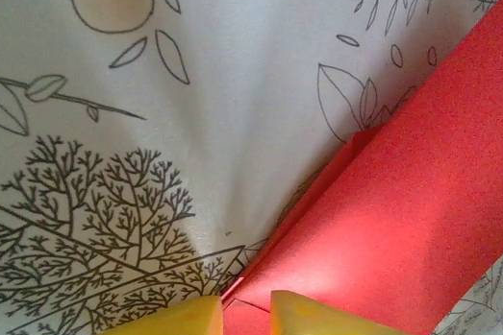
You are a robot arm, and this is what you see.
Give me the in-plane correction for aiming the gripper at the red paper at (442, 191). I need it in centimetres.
5.8 cm right, then 1.9 cm up.
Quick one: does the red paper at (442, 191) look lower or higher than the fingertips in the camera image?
Higher.
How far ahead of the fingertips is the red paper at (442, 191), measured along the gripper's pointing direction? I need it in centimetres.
2.7 cm.
